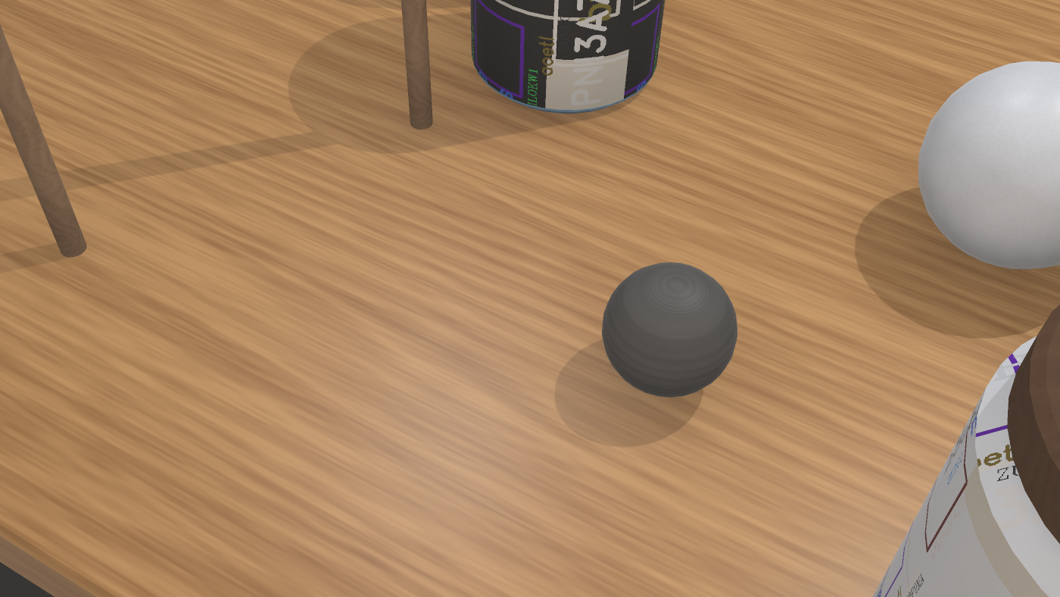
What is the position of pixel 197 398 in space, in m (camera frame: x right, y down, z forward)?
(-0.100, 0.030, 0.336)

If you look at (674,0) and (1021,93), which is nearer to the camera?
(1021,93)

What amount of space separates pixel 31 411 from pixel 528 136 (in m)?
0.195

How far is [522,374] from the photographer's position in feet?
1.131

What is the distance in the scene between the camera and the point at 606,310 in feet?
1.079

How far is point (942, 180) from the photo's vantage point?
0.353 m

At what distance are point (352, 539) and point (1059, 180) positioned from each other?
0.754 feet

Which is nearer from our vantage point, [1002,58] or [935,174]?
[935,174]

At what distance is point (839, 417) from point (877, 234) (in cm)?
8.3

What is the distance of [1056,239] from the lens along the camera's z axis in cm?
34.1

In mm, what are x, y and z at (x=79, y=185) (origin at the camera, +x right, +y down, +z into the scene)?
(-159, -40, 396)

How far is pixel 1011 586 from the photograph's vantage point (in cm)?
19.1

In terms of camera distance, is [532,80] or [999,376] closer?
[999,376]

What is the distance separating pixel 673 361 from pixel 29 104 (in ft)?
0.665

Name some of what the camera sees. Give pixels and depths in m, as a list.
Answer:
- ball (669, 329): 0.312 m

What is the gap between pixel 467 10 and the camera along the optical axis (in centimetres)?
47.2

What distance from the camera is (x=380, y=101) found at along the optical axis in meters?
0.431

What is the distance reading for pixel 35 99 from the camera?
1.401ft
